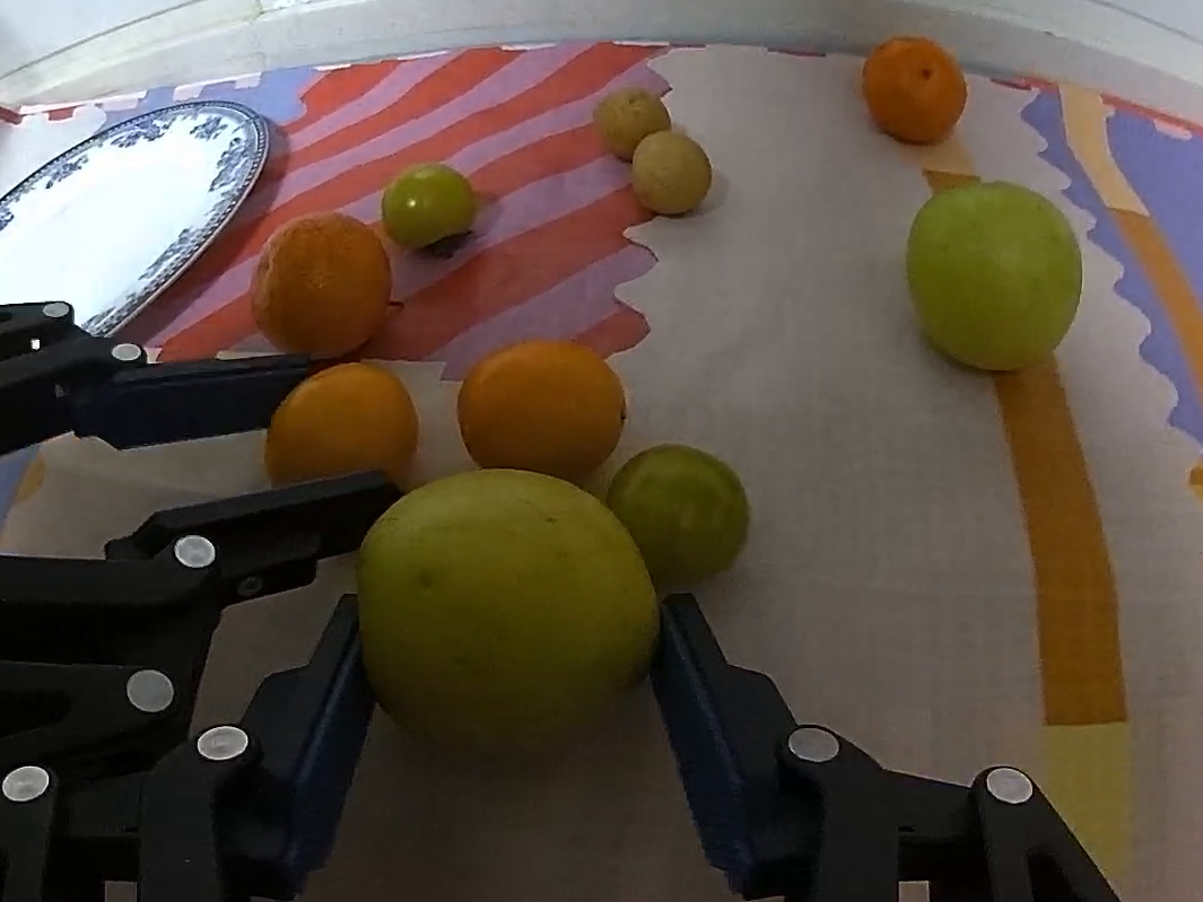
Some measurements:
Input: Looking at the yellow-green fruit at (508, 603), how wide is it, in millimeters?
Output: 45 millimeters.
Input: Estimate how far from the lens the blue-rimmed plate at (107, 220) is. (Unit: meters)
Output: 0.273 meters.
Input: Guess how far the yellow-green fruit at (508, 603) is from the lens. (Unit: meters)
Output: 0.094 meters.
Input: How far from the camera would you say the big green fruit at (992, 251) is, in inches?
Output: 5.2 inches.
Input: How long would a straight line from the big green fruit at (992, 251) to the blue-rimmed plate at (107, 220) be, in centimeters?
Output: 33.7 centimeters.
